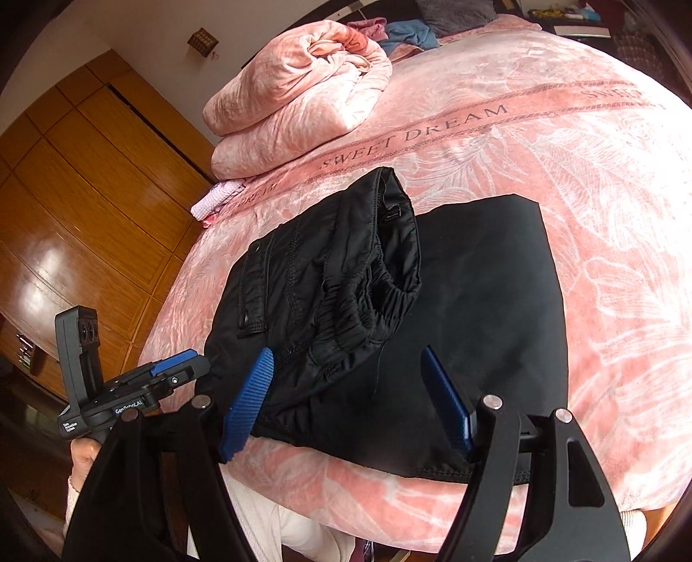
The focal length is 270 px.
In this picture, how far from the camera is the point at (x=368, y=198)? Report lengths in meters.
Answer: 0.183 m
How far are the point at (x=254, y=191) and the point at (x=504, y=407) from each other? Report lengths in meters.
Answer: 0.869 m
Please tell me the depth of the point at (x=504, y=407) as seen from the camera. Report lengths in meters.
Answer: 0.066 m
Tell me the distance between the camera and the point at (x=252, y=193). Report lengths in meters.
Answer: 0.779 m
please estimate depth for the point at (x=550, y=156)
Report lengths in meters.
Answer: 0.223 m
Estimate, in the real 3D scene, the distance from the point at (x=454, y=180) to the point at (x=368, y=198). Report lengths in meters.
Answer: 0.182 m
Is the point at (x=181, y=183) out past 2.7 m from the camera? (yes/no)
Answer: No
